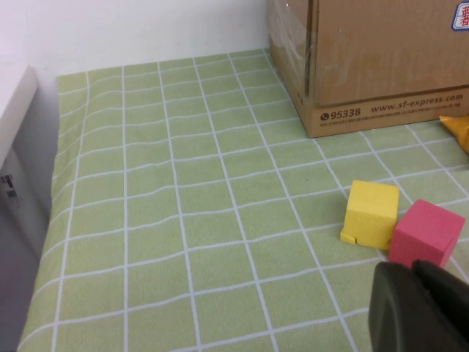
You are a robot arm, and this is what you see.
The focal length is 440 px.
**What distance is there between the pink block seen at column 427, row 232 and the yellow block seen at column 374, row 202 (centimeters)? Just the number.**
4.4

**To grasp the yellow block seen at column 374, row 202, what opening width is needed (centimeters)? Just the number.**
3.5

